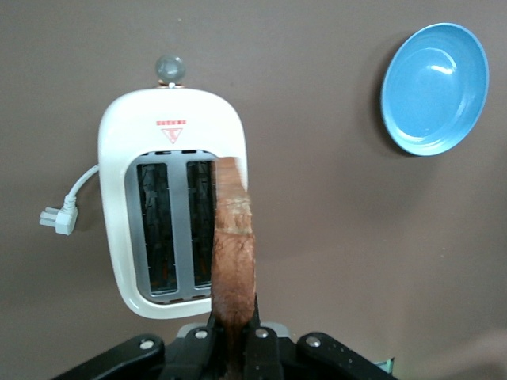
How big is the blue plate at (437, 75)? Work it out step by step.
Physical size ≈ 19.6 cm
Opposite edges: (405, 149), (465, 29)
Apparent size = √((465 - 405)² + (149 - 29)²) = 134 px
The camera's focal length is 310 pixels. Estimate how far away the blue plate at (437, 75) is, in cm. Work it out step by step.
Distance = focal length · physical size / apparent size = 310 · 19.6 / 134 = 45.3 cm
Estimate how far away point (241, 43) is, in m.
0.41
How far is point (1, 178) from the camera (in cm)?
36.9
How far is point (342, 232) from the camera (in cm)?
53.1
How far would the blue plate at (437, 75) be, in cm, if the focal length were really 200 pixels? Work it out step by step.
Distance = focal length · physical size / apparent size = 200 · 19.6 / 134 = 29.3 cm
